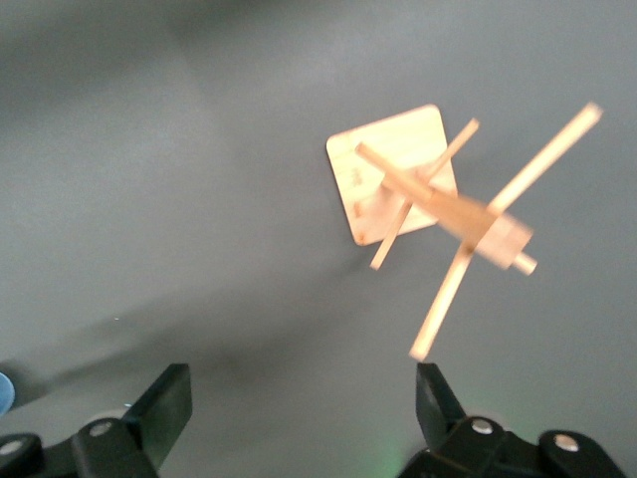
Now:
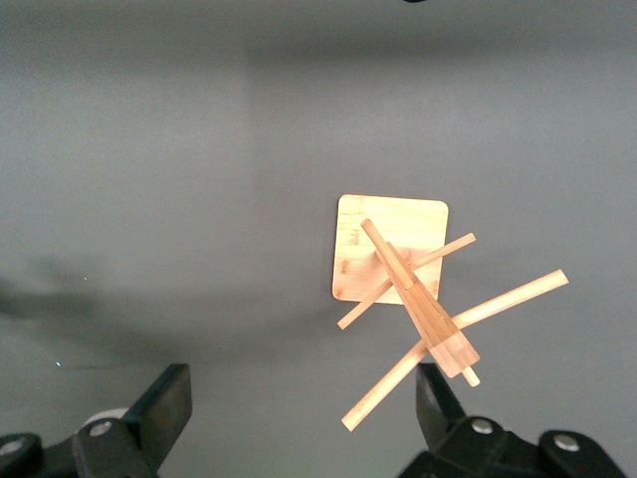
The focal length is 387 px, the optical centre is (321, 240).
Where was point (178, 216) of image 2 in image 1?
[176, 225]
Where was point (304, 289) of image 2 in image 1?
[326, 247]
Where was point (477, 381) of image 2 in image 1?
[532, 266]
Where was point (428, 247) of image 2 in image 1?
[432, 158]
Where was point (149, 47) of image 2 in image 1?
[75, 66]
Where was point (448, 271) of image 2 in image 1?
[461, 174]
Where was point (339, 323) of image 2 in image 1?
[372, 264]
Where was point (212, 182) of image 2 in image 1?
[195, 178]
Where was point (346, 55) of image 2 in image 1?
out of view
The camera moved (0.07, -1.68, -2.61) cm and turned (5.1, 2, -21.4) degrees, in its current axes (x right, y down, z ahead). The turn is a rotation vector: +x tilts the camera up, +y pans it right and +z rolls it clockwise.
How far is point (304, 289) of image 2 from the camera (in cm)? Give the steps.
In image 1: (326, 247)
Lens distortion: small
With the camera's turn undone = (326, 247) rotated by (-5.1, -2, 21.4) degrees = (303, 280)
Parallax in y = 280 − 289 = -9 px, too small to triangulate
Depth by eye ≈ 60.1 cm
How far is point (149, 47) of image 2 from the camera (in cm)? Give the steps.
In image 1: (75, 66)
Lens distortion: small
With the camera's turn undone = (75, 66) rotated by (-5.1, -2, 21.4) degrees = (140, 25)
Parallax in y = 25 − 47 = -22 px
Pixels from centre = 25 − 240 = -215 px
Depth = (focal length × move down − pixels from centre × move ahead) / parallax = (387 × (-1.68) − (-215) × (-2.61)) / (-22) = (-650.16 − 561.15) / (-22) = -1211.31 / (-22) = 55.1 cm
